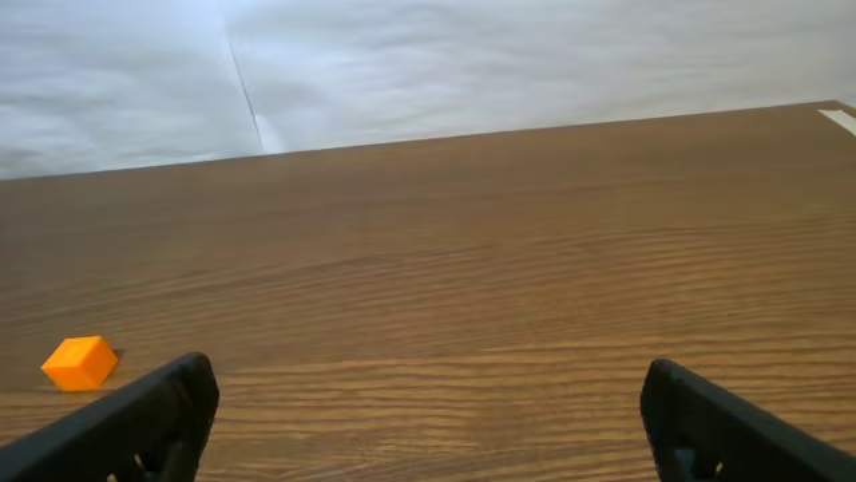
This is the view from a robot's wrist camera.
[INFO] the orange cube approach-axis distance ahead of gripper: 144 mm
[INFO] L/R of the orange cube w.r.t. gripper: Left
